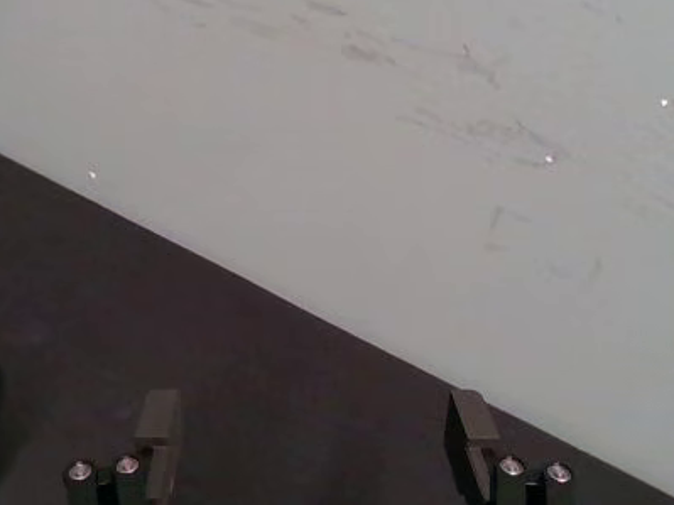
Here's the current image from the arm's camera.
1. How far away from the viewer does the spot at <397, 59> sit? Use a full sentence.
The range from the camera to the spot at <397, 59> is 14.8 in.
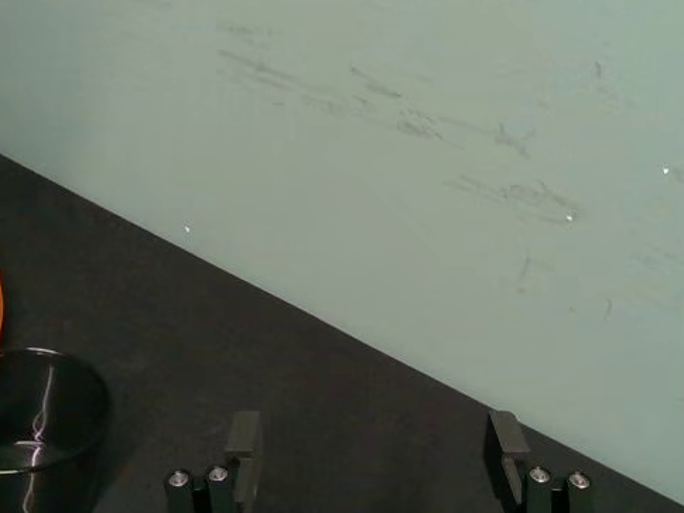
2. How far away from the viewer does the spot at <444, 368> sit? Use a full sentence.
The range from the camera to the spot at <444, 368> is 17.1 in.
